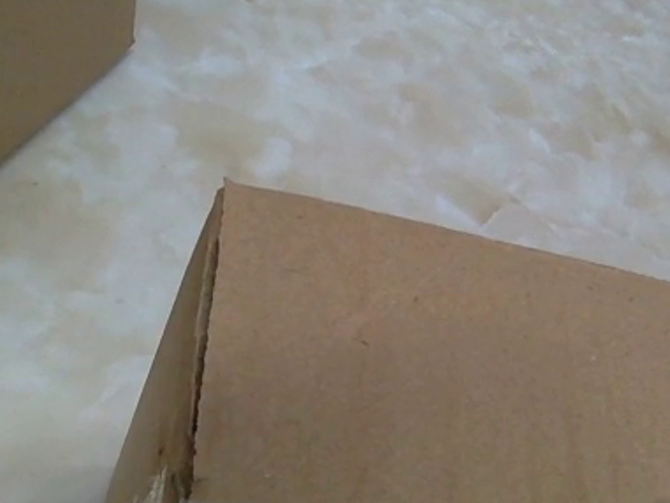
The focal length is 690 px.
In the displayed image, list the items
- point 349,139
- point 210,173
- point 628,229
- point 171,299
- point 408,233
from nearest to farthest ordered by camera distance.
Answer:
point 408,233 → point 171,299 → point 210,173 → point 349,139 → point 628,229

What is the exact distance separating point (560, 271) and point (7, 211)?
0.711ft

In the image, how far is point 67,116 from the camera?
0.936 feet

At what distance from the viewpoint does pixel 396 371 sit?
0.087 m

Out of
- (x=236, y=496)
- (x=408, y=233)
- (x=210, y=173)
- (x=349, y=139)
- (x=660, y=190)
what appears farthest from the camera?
(x=660, y=190)

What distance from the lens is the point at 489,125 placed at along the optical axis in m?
0.375

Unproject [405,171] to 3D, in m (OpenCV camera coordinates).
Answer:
(0.034, -0.039, 0.337)

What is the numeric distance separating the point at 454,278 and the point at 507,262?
1.0 centimetres

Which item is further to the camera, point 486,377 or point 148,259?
point 148,259

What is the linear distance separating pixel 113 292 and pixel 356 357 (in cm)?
18.9

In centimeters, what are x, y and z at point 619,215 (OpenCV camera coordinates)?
(15.6, -2.0, 37.7)

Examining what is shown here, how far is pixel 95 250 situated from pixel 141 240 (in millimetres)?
18

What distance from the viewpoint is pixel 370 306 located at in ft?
0.296

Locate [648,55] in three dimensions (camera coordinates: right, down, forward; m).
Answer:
(0.213, -0.133, 0.470)

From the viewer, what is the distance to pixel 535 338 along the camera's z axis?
9.8 centimetres

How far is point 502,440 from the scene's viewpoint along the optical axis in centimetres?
8.8

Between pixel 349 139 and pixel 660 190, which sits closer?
pixel 349 139

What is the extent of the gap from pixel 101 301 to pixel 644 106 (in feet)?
1.165

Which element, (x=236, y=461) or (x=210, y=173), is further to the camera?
(x=210, y=173)

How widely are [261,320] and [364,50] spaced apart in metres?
0.310

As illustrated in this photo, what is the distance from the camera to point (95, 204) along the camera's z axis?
0.270m

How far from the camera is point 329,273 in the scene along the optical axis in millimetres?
91

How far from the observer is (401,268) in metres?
0.095
